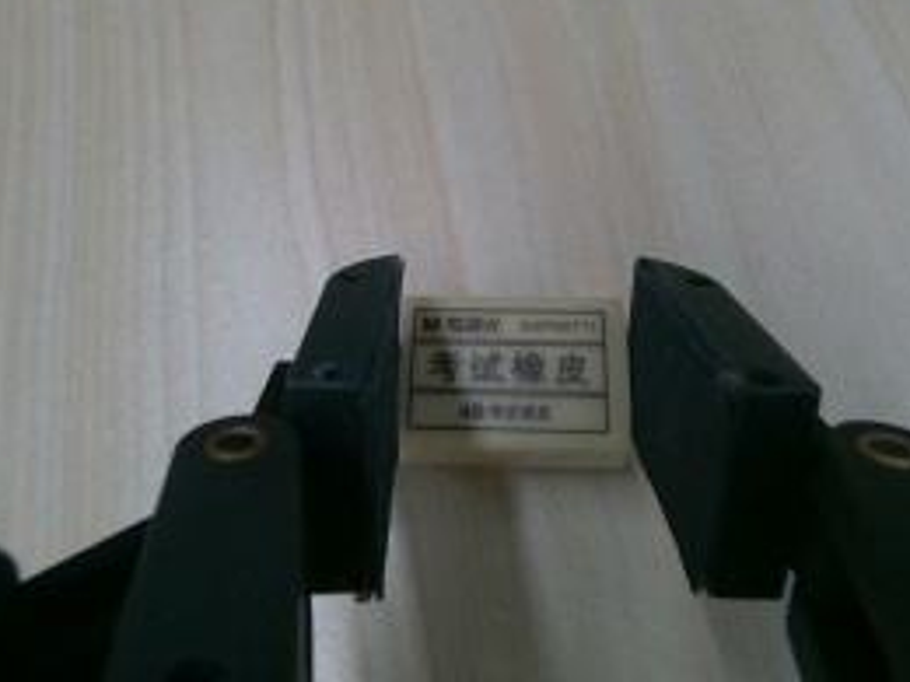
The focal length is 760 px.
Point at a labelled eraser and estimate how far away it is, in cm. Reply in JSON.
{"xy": [516, 386], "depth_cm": 10.7}
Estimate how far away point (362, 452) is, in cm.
7.1
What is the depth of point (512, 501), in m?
0.11
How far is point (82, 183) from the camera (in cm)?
14.2
